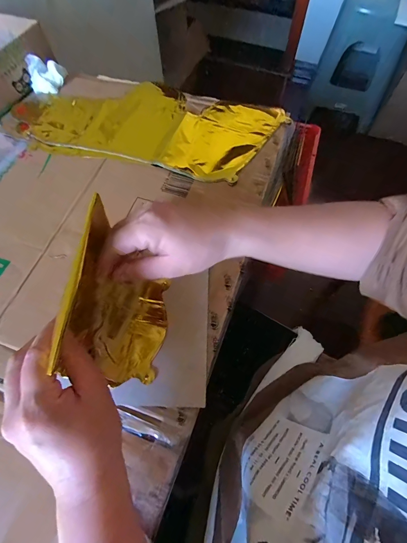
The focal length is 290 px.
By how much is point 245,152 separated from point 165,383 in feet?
1.135

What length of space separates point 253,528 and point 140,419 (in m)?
0.138

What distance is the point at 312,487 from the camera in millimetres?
243

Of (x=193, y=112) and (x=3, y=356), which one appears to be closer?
(x=3, y=356)

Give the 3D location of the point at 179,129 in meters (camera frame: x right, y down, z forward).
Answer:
(-0.038, -0.231, 0.466)

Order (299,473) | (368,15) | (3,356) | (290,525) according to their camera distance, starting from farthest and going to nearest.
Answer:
1. (368,15)
2. (3,356)
3. (299,473)
4. (290,525)

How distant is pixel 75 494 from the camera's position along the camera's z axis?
192mm

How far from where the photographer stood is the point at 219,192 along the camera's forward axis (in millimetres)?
413

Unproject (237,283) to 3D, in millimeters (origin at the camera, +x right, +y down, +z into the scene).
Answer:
(42, 14, 351)

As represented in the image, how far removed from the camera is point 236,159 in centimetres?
43.5

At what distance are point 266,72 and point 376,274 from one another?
6.607 feet

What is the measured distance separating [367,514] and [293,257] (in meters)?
0.201

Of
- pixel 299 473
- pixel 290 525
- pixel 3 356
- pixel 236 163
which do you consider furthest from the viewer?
pixel 236 163

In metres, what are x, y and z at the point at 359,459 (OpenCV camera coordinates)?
(0.108, 0.130, 0.198)

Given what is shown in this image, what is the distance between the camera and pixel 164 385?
0.301 metres

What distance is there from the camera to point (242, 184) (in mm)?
420

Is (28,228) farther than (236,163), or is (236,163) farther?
(236,163)

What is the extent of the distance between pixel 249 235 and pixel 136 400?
0.201 m

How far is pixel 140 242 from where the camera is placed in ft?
0.776

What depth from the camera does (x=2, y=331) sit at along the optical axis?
0.325 metres

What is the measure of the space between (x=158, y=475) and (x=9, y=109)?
60.5 cm

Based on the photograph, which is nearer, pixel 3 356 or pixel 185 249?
pixel 185 249

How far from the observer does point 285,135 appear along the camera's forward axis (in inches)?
18.21
